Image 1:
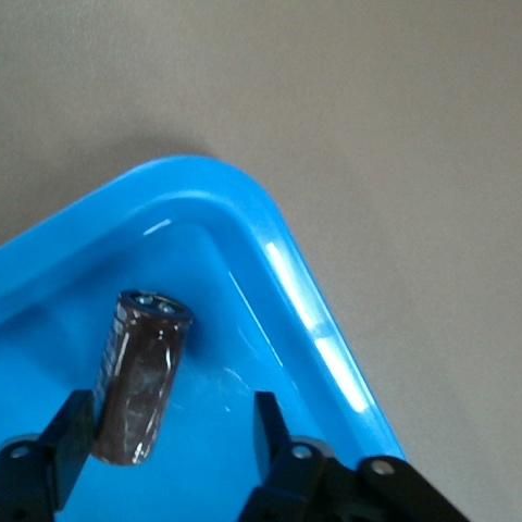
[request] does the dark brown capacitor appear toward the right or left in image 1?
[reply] Left.
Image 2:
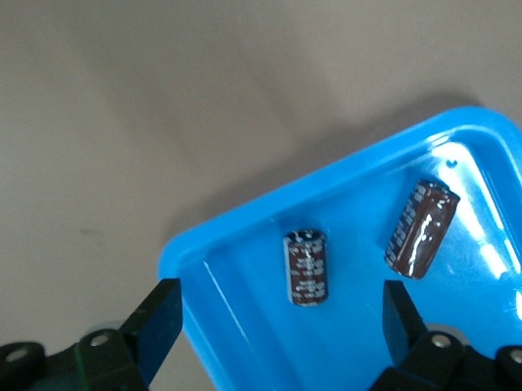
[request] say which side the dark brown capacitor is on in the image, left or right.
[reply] Right.
